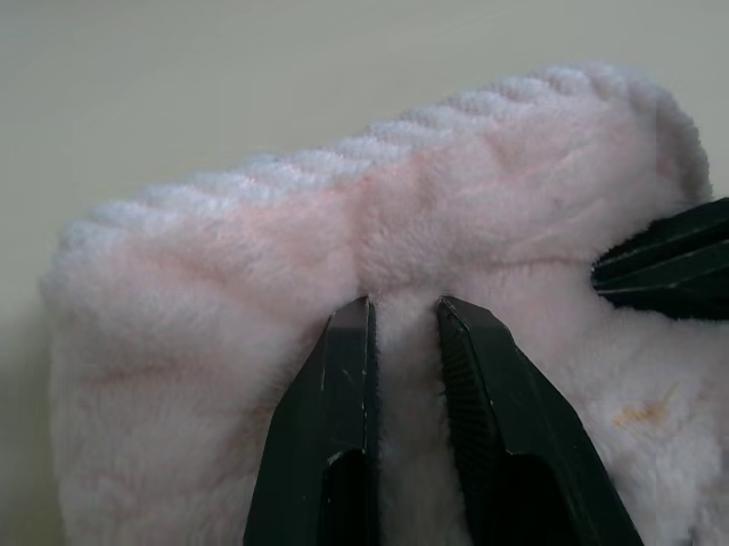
From the viewpoint of this shot, is the spot at pixel 447,134 under 200 mm away? Yes or no?
Yes.
Estimate depth: the spot at pixel 474,137. Reply in plain English.
Close to 111 mm.
Checking: how far is the spot at pixel 580,164 from my camera right now? Reply in plain English.
That's 114 mm.
Would you say the spot at pixel 617,165 or the spot at pixel 394,408 is farther from the camera? Reply in plain English.
Looks like the spot at pixel 617,165.
Looking at this photo, what's the depth of the spot at pixel 475,206? Reply in plain English.
104 mm.
Checking: how far is the spot at pixel 645,273 from my camera right now? Reply in plain English.
Estimated at 114 mm.
